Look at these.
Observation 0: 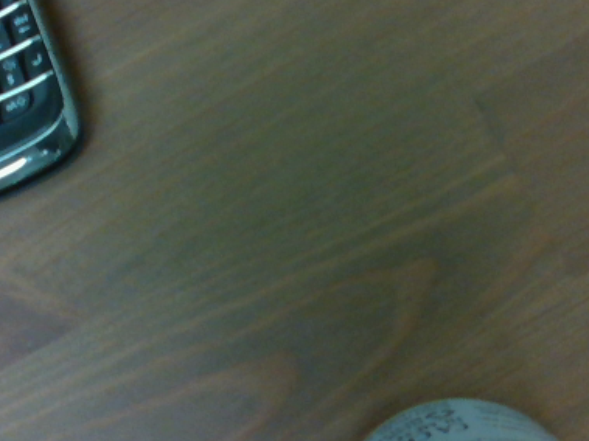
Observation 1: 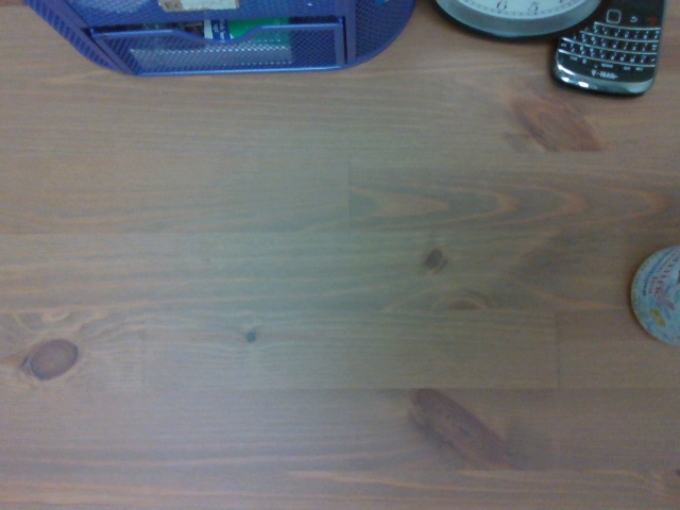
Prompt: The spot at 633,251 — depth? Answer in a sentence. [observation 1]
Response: The depth is 36.8 cm.

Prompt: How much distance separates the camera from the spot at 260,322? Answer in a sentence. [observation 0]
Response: Its depth is about 20.6 cm.

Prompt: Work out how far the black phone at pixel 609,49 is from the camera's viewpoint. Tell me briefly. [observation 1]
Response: Roughly 36.2 cm.

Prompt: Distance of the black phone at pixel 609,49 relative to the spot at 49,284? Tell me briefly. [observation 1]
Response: roughly 34.1 cm

